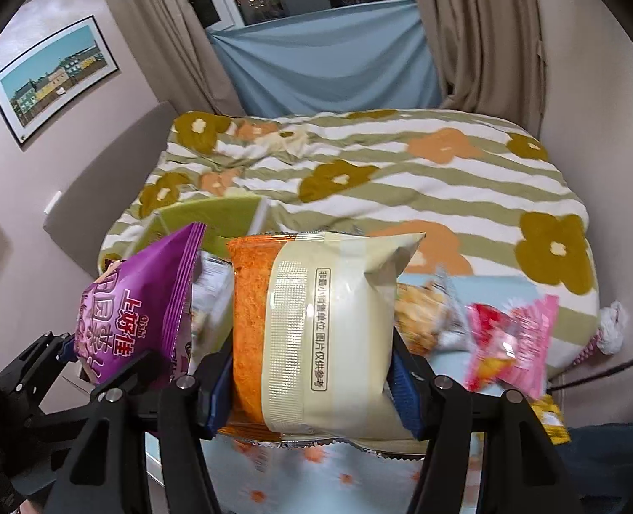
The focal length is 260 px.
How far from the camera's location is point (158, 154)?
1.187 meters

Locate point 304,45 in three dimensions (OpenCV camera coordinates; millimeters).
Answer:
(-56, -1139, 1042)

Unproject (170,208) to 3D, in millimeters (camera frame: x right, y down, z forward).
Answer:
(-256, -88, 397)

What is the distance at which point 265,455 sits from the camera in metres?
0.241

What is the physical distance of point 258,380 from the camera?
0.082m

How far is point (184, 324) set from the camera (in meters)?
0.159

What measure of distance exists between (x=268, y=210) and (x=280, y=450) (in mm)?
303

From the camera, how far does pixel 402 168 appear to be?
2.402 feet

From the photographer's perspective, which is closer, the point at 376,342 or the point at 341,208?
the point at 376,342

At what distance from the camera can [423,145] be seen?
2.620ft

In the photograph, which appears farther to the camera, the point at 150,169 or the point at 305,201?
the point at 150,169

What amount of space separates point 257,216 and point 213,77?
1.326 m

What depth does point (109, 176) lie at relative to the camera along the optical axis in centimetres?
93.5

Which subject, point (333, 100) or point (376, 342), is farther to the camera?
point (333, 100)

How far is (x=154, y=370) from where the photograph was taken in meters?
0.120

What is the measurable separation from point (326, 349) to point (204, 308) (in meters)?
0.279

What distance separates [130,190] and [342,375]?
1.419 meters

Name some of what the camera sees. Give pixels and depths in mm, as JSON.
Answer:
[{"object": "daisy-print worktop", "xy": [333, 484], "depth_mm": 204}]
